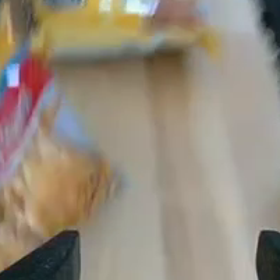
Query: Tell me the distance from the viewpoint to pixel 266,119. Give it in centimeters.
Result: About 28.0 centimeters
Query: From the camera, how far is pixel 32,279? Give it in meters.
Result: About 0.076 meters
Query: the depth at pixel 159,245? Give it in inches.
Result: About 8.2 inches
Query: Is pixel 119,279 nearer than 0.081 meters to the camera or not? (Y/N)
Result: N
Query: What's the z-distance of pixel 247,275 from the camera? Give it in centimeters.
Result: About 21.6 centimeters
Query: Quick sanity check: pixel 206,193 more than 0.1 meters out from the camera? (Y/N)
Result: Y
